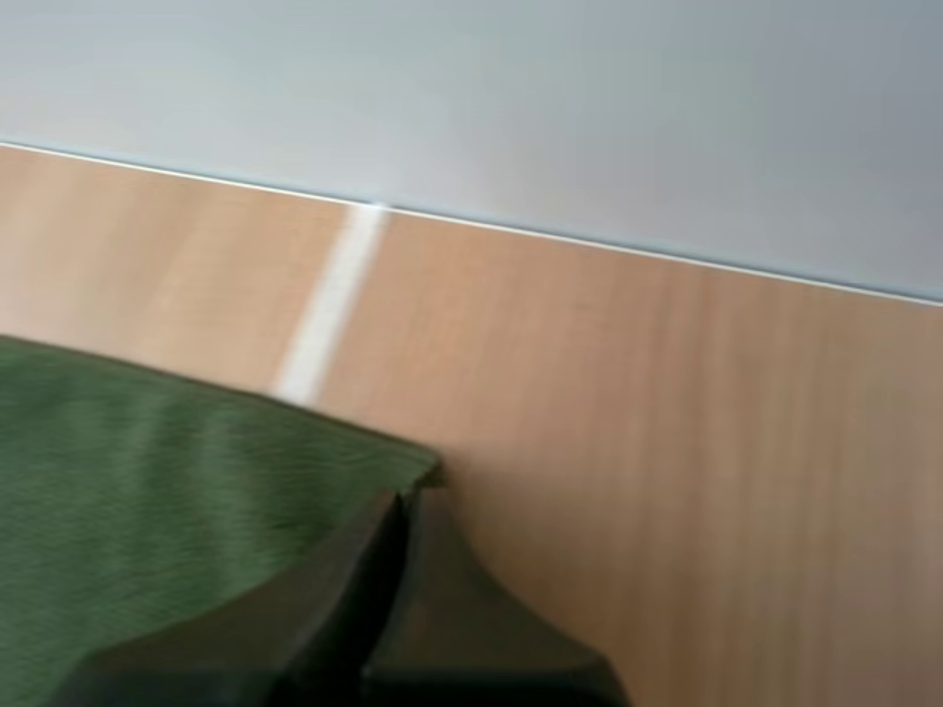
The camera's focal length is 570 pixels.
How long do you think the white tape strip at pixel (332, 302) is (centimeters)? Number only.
6.5
